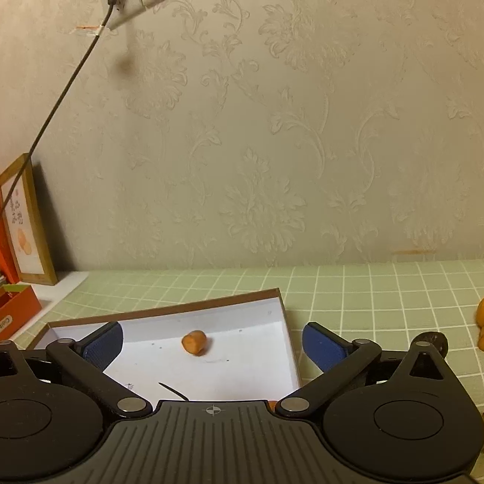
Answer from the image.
<question>what depth is the small orange fruit at
(in inches)</question>
<answer>about 11.2 inches</answer>
<question>is the small orange fruit over 0.56 inches wide</question>
<answer>yes</answer>
<question>Please give distance of the small orange fruit located at (x=194, y=341) from the box located at (x=177, y=307). (in inches)</question>
<answer>about 1.9 inches</answer>
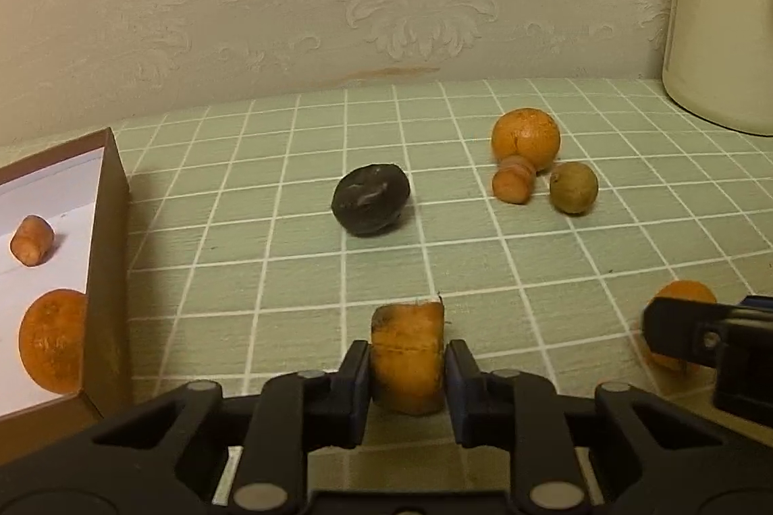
<question>what depth is the stubby orange carrot chunk at
(in inches)</question>
<answer>about 5.4 inches</answer>
<question>is the dark wrinkled fruit located at (x=369, y=201) over 3 inches wide</question>
<answer>no</answer>
<question>Please give distance of the dark wrinkled fruit located at (x=369, y=201) from the greenish round fruit located at (x=572, y=187). (in inches)</question>
<answer>about 3.9 inches</answer>
